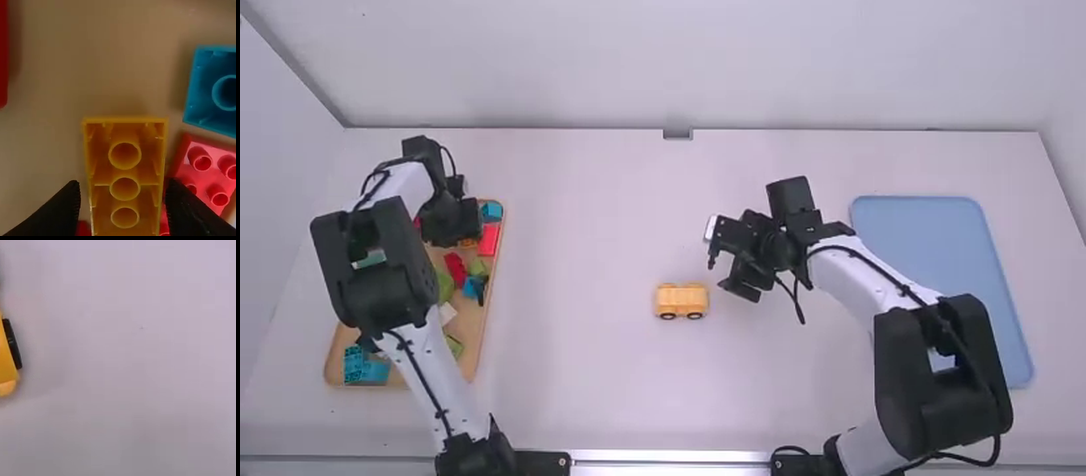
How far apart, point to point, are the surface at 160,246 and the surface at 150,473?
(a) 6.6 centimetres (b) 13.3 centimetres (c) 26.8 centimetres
b
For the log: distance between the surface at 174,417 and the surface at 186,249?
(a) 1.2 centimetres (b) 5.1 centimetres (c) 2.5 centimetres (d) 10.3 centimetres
d
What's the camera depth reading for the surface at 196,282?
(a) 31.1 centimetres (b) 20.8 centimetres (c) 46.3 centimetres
b
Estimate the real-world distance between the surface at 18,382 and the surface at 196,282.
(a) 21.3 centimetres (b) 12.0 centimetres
b
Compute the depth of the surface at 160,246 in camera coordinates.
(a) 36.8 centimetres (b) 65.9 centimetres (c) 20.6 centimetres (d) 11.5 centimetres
c
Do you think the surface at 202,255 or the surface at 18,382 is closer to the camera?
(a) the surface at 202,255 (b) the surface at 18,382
b
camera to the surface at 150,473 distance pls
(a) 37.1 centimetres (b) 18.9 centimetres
b
